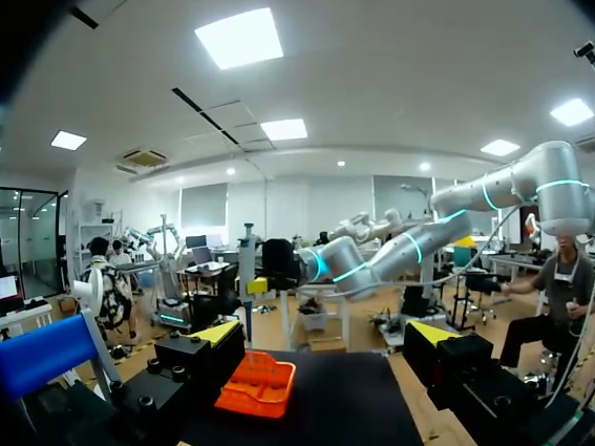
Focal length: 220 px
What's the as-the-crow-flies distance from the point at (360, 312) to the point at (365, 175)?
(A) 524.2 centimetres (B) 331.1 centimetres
B
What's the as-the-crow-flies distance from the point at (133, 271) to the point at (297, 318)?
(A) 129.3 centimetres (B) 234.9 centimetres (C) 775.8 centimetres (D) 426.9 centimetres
B
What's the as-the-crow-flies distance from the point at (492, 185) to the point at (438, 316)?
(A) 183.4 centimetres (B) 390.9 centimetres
A
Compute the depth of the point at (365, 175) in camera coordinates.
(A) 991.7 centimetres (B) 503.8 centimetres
B
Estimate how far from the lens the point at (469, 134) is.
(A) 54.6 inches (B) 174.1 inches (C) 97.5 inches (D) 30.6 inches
C
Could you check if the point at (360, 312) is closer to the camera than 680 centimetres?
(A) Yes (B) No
A
